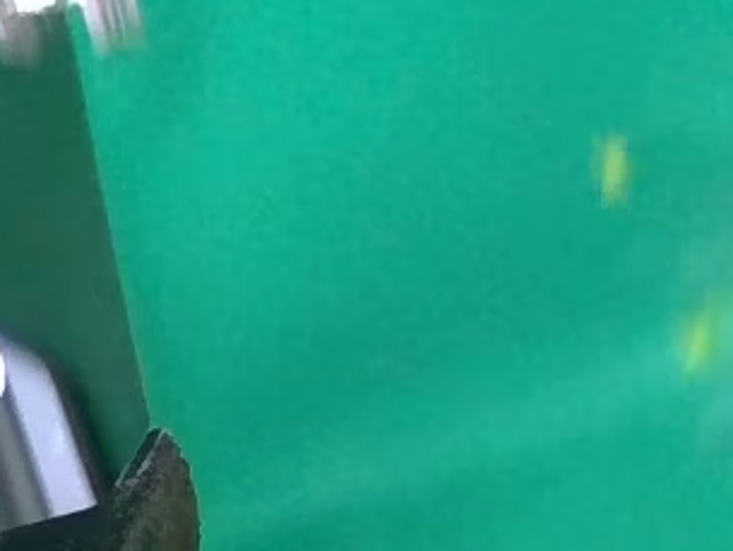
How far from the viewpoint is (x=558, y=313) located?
0.327m

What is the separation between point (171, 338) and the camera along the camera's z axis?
1.115 feet

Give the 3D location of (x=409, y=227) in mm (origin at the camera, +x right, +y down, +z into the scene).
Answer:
(15, -15, 340)

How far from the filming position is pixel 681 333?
1.051ft

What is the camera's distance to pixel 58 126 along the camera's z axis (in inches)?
14.28

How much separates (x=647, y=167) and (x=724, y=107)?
0.032 m

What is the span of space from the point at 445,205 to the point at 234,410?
0.306 feet

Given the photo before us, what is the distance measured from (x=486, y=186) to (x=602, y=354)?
6.6cm

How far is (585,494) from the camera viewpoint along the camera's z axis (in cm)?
31.2

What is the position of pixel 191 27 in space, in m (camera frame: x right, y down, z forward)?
(-0.057, -0.081, 0.366)

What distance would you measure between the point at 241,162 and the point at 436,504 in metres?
0.127

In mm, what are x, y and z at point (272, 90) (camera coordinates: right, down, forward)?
(-30, -60, 357)

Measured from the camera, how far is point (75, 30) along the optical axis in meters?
0.371

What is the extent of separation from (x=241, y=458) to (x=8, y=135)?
0.439 feet

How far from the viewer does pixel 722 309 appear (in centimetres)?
32.1

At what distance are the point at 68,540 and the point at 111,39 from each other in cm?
27.5

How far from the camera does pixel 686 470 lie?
310 mm

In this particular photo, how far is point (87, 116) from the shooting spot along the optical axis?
362mm
